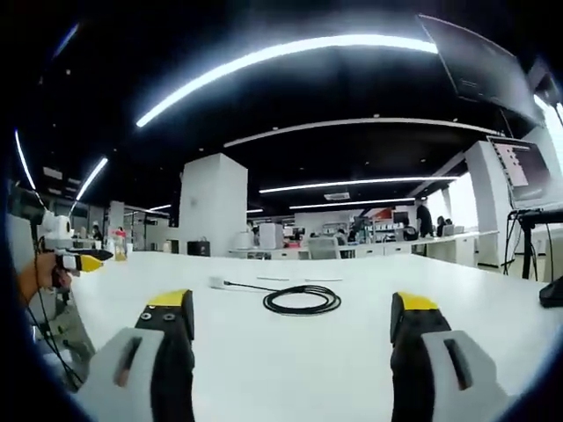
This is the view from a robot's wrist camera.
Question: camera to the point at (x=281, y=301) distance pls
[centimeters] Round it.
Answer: It's roughly 37 centimeters from the lens.

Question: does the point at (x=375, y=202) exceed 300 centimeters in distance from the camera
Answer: Yes.

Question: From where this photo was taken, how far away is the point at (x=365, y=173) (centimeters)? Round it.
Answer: Estimated at 472 centimeters.

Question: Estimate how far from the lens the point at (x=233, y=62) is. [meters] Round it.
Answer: Maybe 1.34 meters.

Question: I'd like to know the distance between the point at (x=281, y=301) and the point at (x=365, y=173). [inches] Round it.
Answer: Straight line: 196 inches.

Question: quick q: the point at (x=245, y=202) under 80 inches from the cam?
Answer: No.

